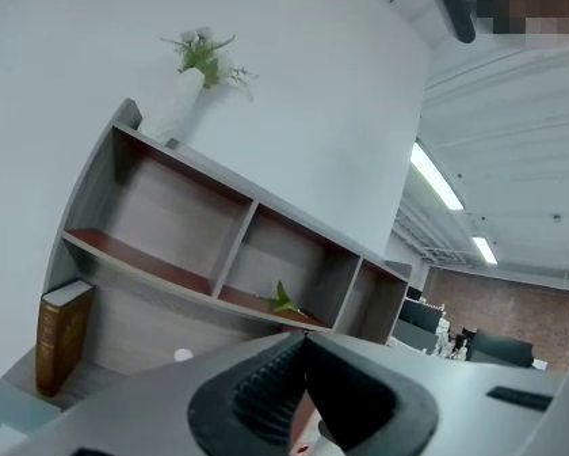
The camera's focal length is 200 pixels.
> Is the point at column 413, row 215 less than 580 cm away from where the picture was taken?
yep
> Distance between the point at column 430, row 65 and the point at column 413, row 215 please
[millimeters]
About 2562 mm apart.
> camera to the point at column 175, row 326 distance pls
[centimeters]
Estimated at 45.4 cm.
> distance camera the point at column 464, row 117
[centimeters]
Its depth is about 129.7 cm.
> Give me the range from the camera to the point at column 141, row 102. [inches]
16.3 in.
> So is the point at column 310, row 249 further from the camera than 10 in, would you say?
yep
